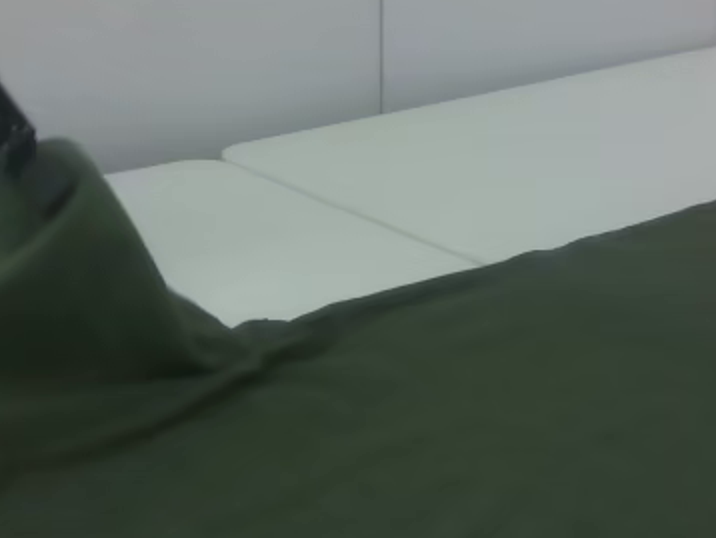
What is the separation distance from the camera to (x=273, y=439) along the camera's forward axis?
478mm

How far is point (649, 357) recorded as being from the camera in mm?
552

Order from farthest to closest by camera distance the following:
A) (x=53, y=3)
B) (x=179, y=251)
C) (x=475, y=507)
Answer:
(x=53, y=3)
(x=179, y=251)
(x=475, y=507)

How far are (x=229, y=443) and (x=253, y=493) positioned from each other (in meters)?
0.039

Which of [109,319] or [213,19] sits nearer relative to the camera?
[109,319]

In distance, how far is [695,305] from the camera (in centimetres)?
61.1

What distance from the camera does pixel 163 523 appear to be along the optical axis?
16.51 inches

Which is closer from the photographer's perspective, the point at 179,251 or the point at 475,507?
the point at 475,507

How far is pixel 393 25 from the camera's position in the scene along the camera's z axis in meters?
1.029

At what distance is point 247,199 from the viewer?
2.650ft

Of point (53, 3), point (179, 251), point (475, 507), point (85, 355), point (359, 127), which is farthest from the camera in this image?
point (359, 127)

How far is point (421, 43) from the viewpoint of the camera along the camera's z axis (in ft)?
3.445

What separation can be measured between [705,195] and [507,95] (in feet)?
1.074

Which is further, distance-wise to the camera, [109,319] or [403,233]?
[403,233]

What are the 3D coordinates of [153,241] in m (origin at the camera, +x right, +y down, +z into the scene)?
(-0.124, -0.017, 0.729)

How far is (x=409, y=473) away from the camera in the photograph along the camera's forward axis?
0.454m

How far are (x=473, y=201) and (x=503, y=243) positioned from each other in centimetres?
8.5

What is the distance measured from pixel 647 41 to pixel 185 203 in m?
0.575

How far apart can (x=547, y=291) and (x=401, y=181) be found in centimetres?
23.1

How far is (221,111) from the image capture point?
96.2cm

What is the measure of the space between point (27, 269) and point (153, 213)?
28.9 centimetres

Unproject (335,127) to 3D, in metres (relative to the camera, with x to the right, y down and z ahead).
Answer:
(-0.019, -0.115, 0.990)

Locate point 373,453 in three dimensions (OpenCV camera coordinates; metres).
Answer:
(0.006, 0.072, 0.469)
